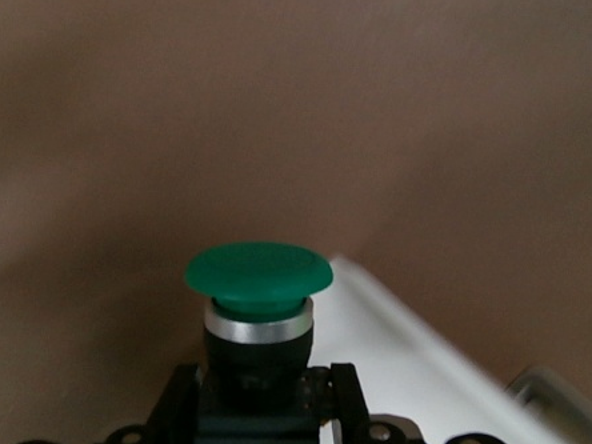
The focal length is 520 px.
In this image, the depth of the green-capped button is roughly 0.13m.
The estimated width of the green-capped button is 0.04m.
